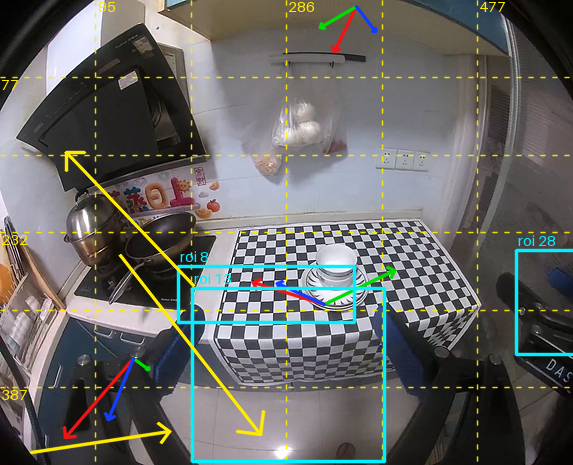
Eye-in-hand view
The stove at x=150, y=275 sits 840mm from the camera.
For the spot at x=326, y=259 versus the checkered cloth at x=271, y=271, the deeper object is the checkered cloth at x=271, y=271.
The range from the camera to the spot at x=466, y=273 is 823mm.
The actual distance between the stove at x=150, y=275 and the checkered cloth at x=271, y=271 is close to 555mm.
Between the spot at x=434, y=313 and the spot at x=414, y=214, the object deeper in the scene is the spot at x=414, y=214.
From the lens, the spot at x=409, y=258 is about 833mm away.
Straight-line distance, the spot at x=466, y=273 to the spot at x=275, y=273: 935mm.
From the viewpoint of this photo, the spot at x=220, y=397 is 1120mm away.
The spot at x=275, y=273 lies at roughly 828mm from the camera.
